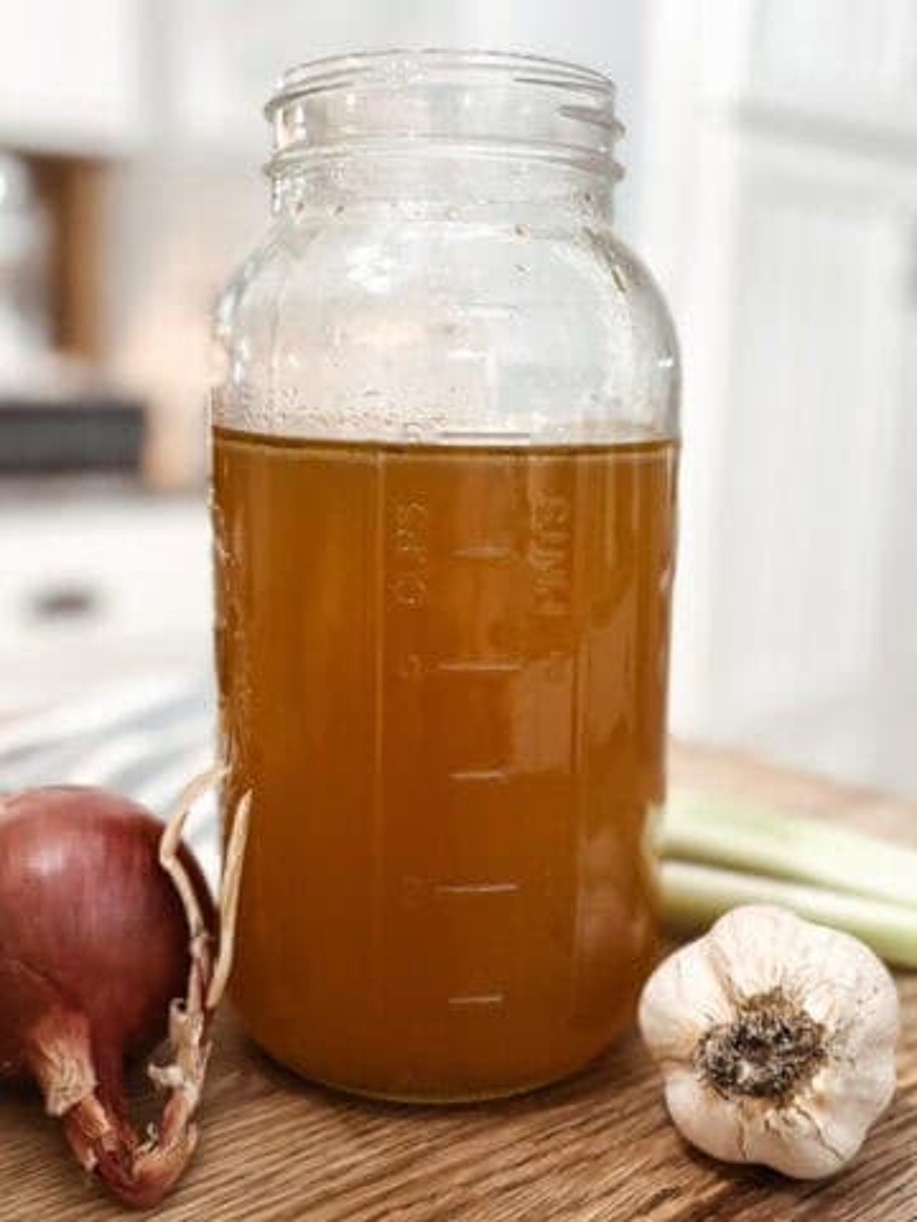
Operator: Give the depth of the jar rim relative to the camera. Measure in centimeters. Return JSON.
Robot: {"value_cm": 51.1}
Operator: Tell me how far into the scene the spot at pixel column 556, row 594 sits, measured from the camera. Measure in centimeters. Return JSON.
Robot: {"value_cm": 51.3}
Operator: Find the distance between the glass mason jar and the camera. Measure in centimeters. Return JSON.
Robot: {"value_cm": 50.4}
